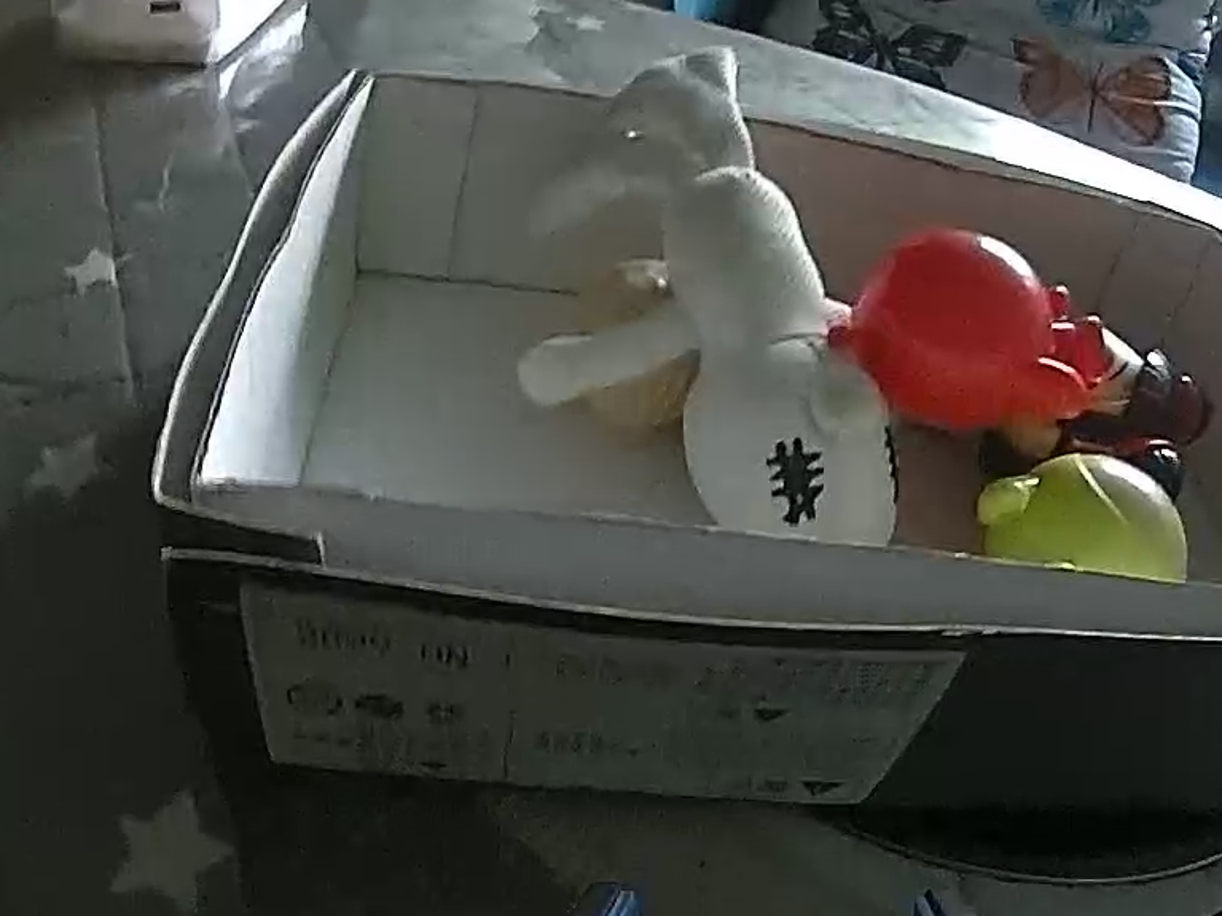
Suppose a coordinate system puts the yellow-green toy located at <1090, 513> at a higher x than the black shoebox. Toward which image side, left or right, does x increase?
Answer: right
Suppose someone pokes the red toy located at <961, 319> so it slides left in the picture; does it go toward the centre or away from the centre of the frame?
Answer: toward the centre
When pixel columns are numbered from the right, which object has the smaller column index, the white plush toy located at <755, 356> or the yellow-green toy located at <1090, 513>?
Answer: the yellow-green toy
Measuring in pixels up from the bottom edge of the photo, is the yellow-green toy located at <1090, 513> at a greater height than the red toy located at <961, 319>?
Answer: no
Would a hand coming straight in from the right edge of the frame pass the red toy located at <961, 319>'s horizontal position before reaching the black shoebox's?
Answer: yes
